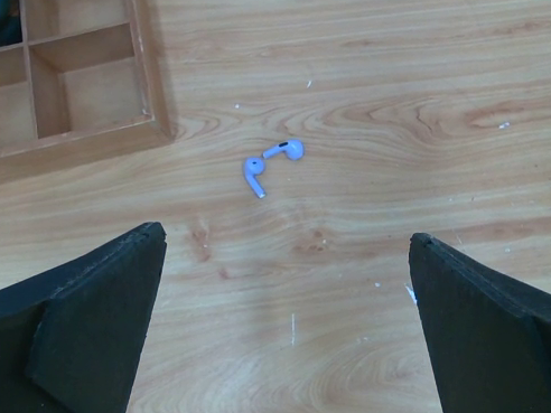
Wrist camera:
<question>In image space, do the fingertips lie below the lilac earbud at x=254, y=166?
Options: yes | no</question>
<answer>yes</answer>
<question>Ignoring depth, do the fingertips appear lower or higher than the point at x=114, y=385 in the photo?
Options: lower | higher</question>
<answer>higher</answer>
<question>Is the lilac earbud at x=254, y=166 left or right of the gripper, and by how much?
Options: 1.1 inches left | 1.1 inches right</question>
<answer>1.1 inches left</answer>
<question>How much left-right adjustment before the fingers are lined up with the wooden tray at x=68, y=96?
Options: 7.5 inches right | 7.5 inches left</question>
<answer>7.5 inches left</answer>
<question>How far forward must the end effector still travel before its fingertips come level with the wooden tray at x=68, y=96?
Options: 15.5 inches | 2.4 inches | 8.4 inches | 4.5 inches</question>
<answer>8.4 inches</answer>
